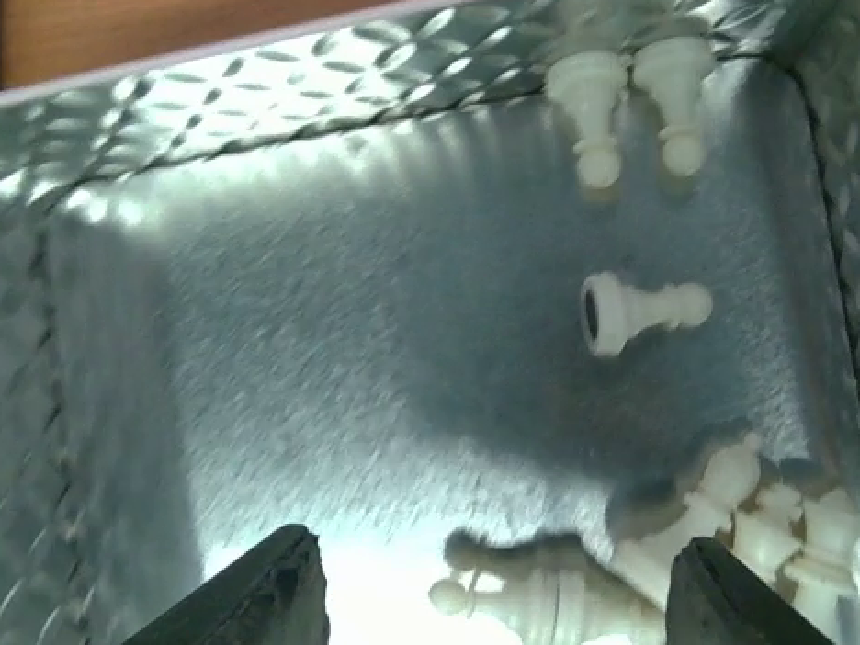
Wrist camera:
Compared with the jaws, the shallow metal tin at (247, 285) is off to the left.
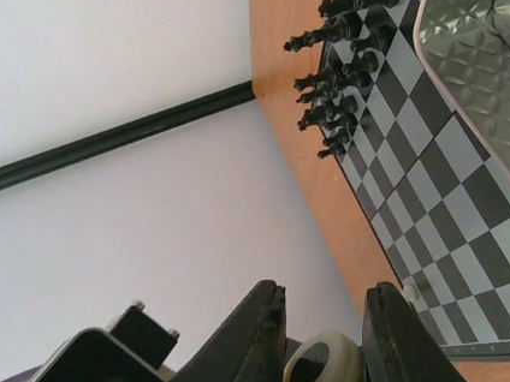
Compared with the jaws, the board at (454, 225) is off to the right.
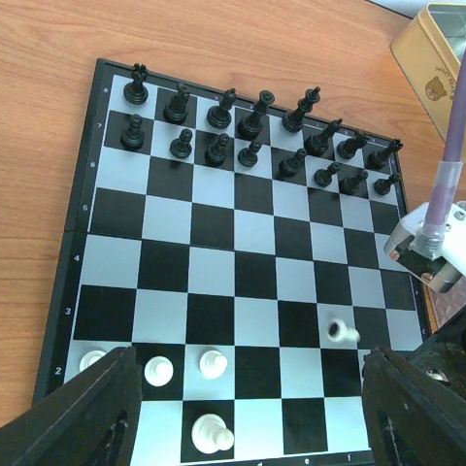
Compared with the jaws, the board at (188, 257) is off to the left.
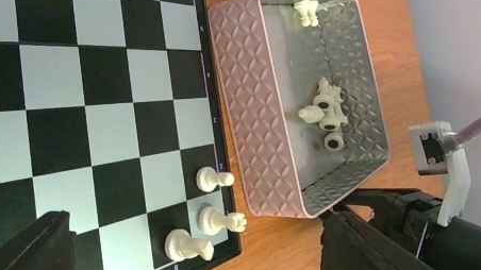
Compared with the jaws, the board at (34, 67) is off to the left.
